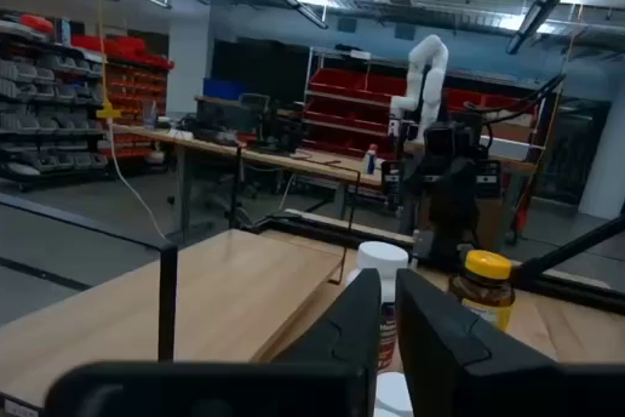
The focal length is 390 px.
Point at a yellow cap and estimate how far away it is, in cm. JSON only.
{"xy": [488, 264], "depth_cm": 40.7}
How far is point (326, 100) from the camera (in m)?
3.784
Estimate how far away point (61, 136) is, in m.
3.662
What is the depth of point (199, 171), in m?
2.939
